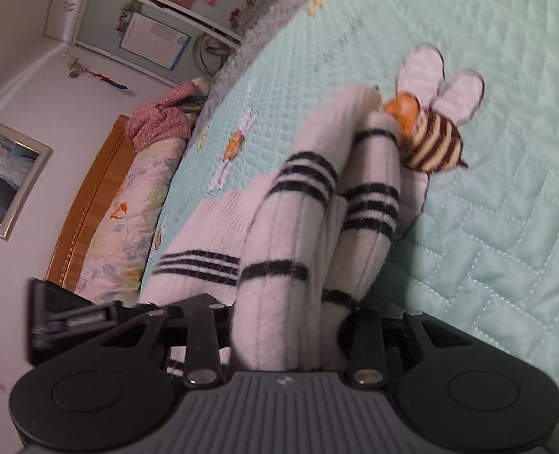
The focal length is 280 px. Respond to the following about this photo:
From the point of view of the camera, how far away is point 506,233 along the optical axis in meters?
0.095

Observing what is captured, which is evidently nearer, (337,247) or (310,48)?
(337,247)

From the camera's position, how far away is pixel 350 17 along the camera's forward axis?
0.313 metres

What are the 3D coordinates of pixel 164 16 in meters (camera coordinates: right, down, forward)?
(-1.006, -1.818, 1.786)

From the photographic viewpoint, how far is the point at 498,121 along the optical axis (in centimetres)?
11.0

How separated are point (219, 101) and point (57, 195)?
1.366 metres

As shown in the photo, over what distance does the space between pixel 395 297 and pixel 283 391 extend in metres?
0.102

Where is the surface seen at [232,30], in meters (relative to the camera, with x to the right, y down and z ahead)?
(-0.410, -1.664, 1.949)

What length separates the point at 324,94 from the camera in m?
0.291

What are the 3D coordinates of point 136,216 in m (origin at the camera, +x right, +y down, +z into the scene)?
(-0.584, -0.045, 1.053)

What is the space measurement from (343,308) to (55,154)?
2.245 m

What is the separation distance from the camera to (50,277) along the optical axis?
47.00 inches

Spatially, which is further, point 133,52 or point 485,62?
point 133,52

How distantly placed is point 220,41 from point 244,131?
216.1 cm

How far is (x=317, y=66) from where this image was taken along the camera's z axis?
340mm

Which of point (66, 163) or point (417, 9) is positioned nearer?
point (417, 9)

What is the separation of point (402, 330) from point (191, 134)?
4.904 ft

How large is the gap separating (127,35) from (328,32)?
261.6 centimetres

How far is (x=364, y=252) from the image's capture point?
0.105 meters

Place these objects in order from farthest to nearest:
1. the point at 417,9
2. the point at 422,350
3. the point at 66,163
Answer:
the point at 66,163
the point at 417,9
the point at 422,350

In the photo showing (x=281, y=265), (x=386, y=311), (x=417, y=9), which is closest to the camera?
(x=281, y=265)

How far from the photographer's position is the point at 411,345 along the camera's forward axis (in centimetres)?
7.1

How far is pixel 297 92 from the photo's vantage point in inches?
14.25
